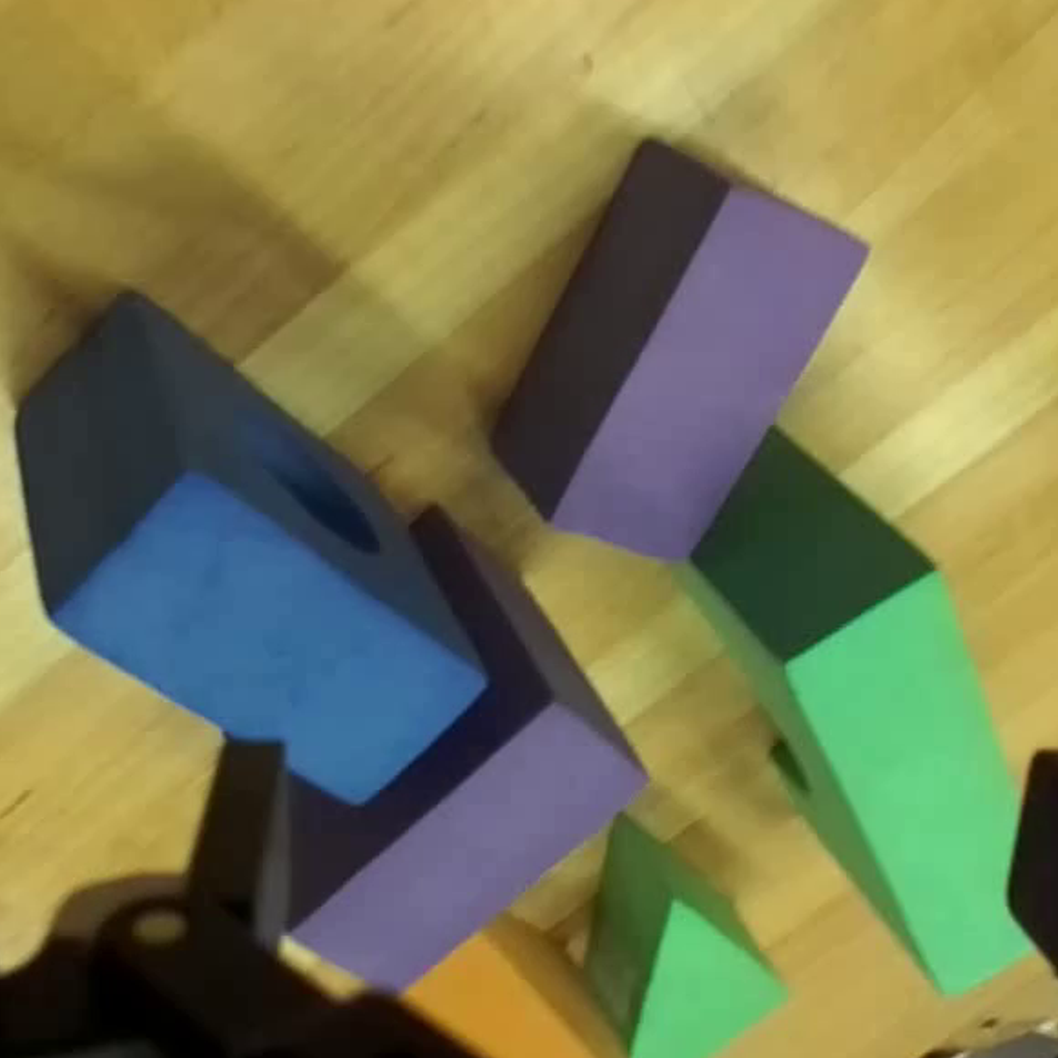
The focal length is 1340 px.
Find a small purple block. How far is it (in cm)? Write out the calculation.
Position in the image: (701, 369)
Edge pixels: (577, 533), (758, 191)
Size in pixels = sqrt((758 - 577)**2 + (533 - 191)**2) = 387 px
Real size ~ 7.6 cm
Depth = focal length * real size / size in pixels = 1340 * 7.6 / 387 = 26.3 cm
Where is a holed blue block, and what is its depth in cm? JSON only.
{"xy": [245, 619], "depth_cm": 22.5}
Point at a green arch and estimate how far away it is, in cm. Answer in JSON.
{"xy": [894, 736], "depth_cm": 29.0}
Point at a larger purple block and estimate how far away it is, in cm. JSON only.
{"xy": [480, 845], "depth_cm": 27.3}
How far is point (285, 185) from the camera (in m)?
0.261
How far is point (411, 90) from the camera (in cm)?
25.8
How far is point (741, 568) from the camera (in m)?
0.292
